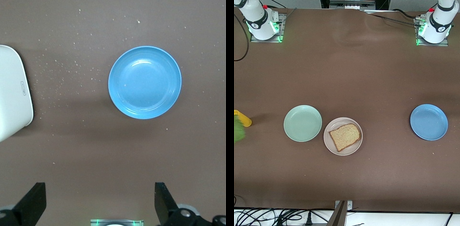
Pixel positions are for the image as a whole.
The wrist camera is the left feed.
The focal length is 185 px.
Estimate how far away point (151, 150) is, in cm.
58.7
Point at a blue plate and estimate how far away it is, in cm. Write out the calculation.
Location: (144, 82)
Edges: (118, 109), (171, 56)
Size in the image = √((171 − 118)² + (109 − 56)²) = 75 px
Physical size ≈ 19.7 cm
Depth = focal length × physical size ÷ size in the image = 185 × 19.7 ÷ 75 = 48.6 cm
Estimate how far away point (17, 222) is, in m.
0.10
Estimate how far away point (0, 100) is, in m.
0.40
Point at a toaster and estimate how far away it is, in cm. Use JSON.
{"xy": [3, 91], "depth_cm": 40.8}
